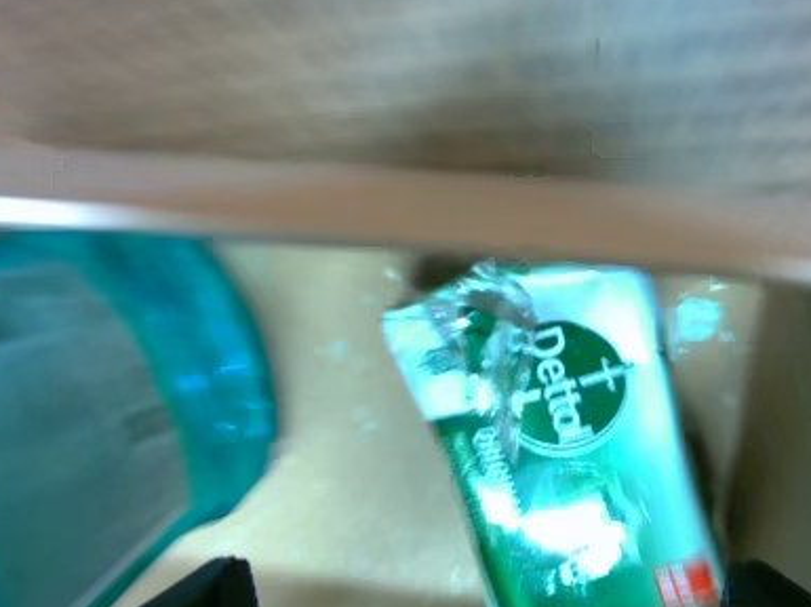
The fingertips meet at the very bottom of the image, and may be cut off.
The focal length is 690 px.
**Question:** How far apart sideways are the gripper tips and the bottle, and in what direction? Use a full sentence.
**Answer:** With respect to the gripper tips, the lateral displacement of the bottle is 2.8 inches to the left.

**Question:** how far ahead of the gripper tips is the bottle along its axis
Use a full sentence.
**Answer:** The forward distance from the fingertips along the gripper's pointing direction to the bottle is 1.0 inches.

**Question:** The bottle relative to the end effector axis, up/down, as seen from the wrist camera? Use a full sentence.
**Answer:** In the eye-in-hand camera, the up/down gap between the gripper's aim and the bottle is 0.6 inches up.

